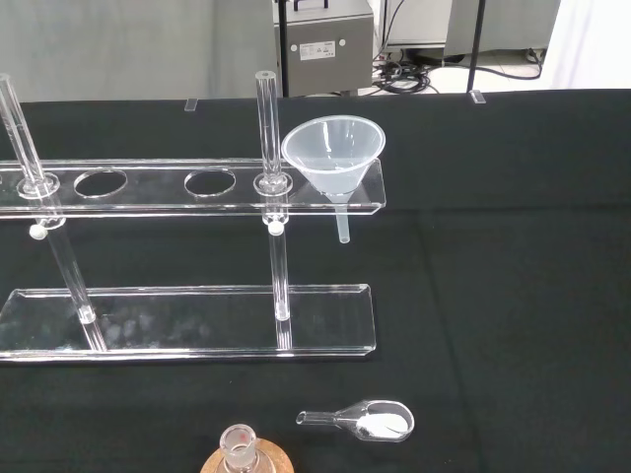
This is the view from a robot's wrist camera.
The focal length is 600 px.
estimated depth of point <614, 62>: 153 centimetres
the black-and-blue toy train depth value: Not in frame
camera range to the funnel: 55 centimetres
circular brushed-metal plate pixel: Not visible
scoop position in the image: <367, 423>
